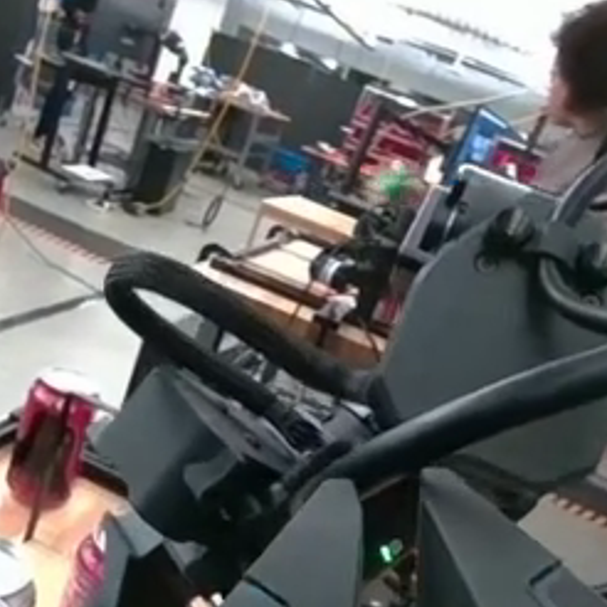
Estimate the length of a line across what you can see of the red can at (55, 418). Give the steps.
True size: about 13.2 cm
Edge pixels: (32, 505), (68, 372)
Size in the image = sqrt((68 - 32)^2 + (505 - 372)^2) = 138 px
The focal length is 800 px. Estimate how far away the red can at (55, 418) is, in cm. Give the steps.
Depth = focal length * true size / size in the image = 800 * 13.2 / 138 = 76.5 cm
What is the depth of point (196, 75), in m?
5.224
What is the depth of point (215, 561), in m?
0.226
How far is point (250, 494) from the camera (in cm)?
21.1
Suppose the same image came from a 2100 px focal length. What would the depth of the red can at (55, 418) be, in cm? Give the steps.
Depth = focal length * true size / size in the image = 2100 * 13.2 / 138 = 200.9 cm
